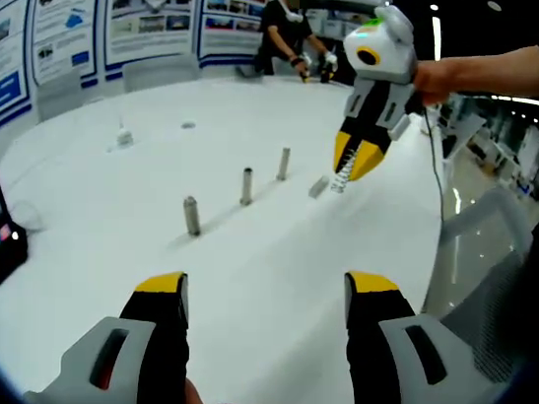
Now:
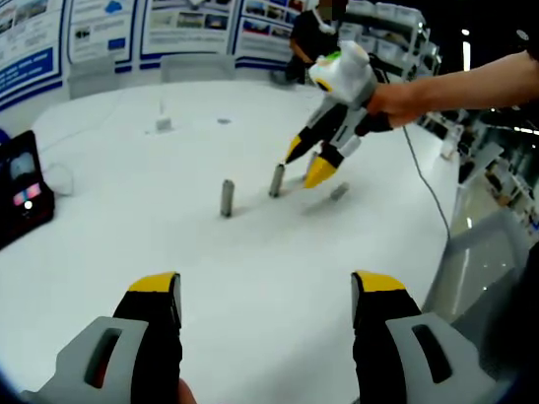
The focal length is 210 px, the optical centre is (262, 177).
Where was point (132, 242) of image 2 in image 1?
[103, 277]
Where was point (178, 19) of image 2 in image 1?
[139, 24]
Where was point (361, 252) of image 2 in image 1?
[349, 254]
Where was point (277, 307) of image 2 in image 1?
[262, 332]
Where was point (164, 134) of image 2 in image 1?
[126, 150]
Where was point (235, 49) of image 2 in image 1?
[200, 48]
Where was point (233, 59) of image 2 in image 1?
[197, 58]
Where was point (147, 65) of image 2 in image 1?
[112, 76]
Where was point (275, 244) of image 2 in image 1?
[252, 260]
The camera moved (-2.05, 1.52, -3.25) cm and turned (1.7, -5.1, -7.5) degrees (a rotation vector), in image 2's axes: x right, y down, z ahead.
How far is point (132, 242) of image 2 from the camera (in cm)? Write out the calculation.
Match in image 1: (103, 277)
Lens distortion: too large to triangulate
Depth by eye ≈ 21.4 cm
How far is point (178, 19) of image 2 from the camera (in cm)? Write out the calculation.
Match in image 1: (139, 24)
Lens distortion: too large to triangulate
Depth by eye ≈ 146.0 cm
